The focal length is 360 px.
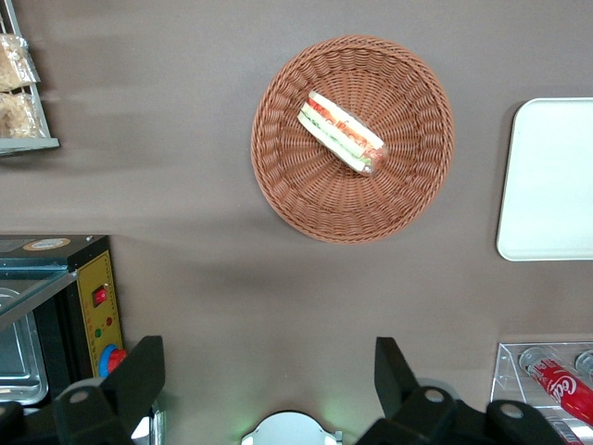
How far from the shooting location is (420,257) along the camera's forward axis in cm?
62.3

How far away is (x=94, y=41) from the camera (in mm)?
532

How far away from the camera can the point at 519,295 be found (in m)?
0.643

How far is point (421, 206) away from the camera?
54.7 centimetres

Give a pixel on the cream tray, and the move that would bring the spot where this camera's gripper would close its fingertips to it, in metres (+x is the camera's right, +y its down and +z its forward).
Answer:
(547, 177), offset (0.419, -0.134, 0.422)

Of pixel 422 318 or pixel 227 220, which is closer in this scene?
pixel 227 220

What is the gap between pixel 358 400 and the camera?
0.700m

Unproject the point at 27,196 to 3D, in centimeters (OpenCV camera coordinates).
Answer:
(-44.9, -5.2, 59.0)

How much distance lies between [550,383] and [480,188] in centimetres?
35.8

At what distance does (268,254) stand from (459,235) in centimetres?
32.9

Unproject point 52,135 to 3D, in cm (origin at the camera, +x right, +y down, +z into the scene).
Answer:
(-39.1, -14.5, 56.6)

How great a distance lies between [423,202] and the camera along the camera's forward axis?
545 mm

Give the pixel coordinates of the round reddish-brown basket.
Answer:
(279, 177)

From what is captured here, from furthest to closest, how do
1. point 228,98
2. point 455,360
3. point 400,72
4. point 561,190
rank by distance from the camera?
1. point 455,360
2. point 561,190
3. point 228,98
4. point 400,72

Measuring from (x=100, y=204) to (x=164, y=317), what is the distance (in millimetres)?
226

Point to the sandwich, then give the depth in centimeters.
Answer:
(342, 133), 47.6 centimeters

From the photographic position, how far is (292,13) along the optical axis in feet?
1.723

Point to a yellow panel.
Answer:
[88,297]

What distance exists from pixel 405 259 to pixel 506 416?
54.7 centimetres

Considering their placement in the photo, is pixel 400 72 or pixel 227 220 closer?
pixel 400 72

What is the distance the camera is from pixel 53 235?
59.3 centimetres
